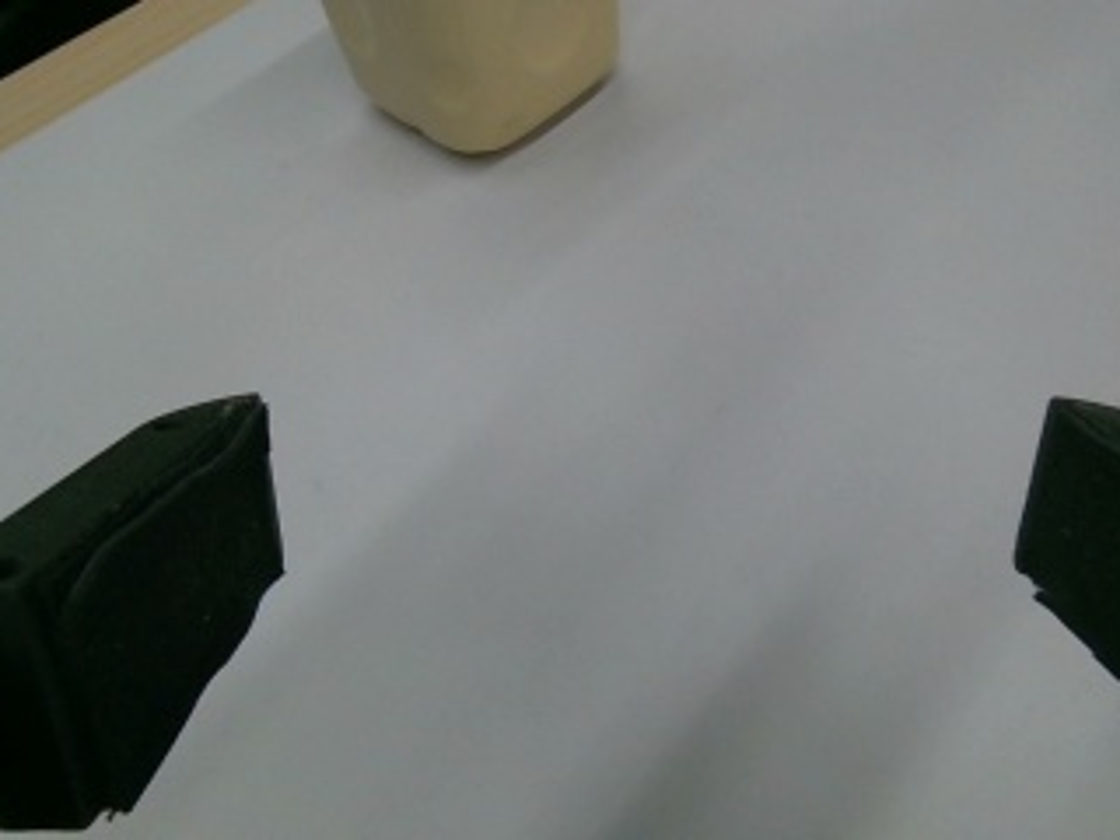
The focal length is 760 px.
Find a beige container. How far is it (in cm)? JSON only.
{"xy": [474, 64], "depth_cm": 23.3}
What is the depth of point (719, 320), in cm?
22.4
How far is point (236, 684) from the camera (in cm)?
18.1
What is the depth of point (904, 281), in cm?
22.5
